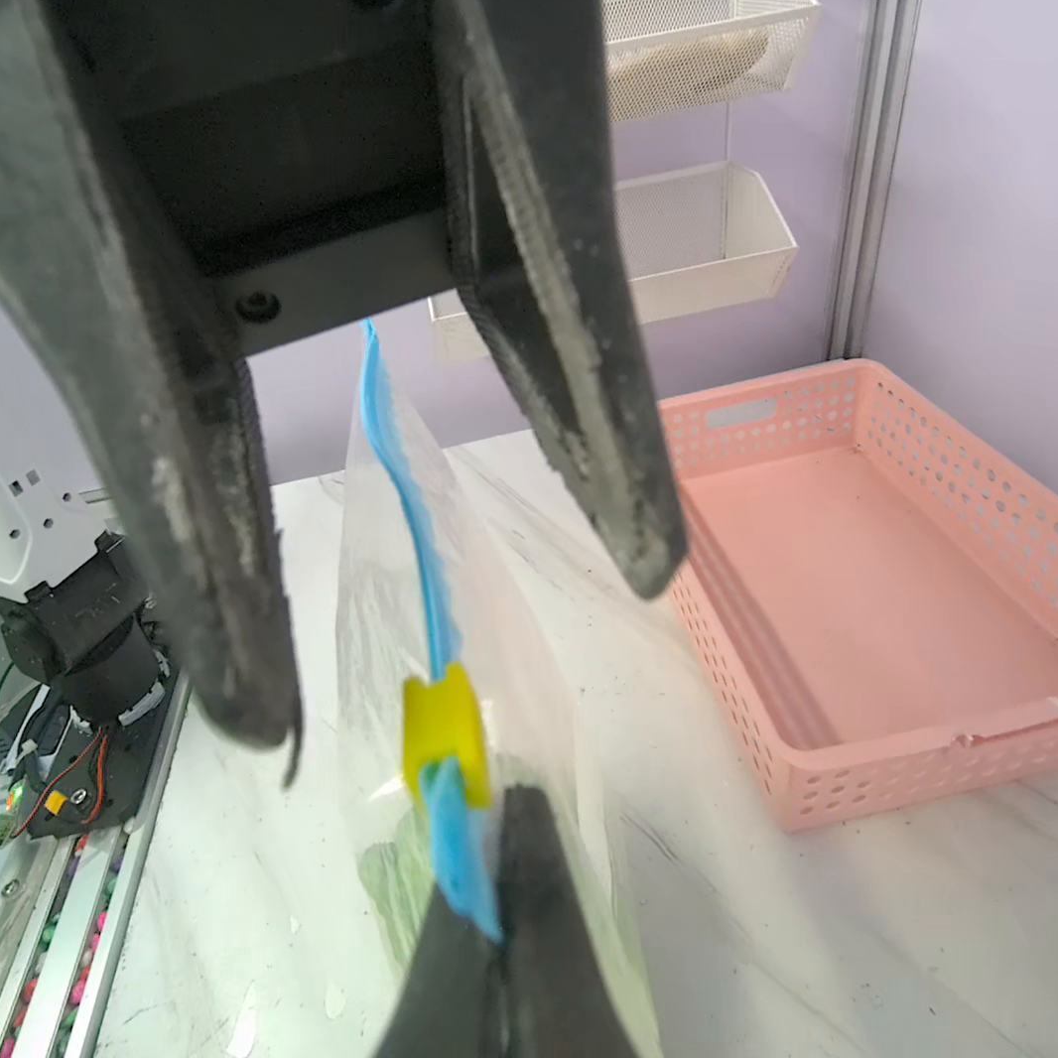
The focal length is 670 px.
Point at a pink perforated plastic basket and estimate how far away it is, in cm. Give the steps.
Pixel: (892, 609)
Edges: (906, 384), (1002, 783)
Apparent size = √((1002 - 906)² + (783 - 384)²) = 410 px
Actual size ≈ 30.1 cm
Distance from the camera = focal length · actual size / apparent size = 670 · 30.1 / 410 = 49.2 cm
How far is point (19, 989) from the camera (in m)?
0.375
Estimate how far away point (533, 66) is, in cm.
7.3
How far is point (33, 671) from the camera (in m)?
0.449
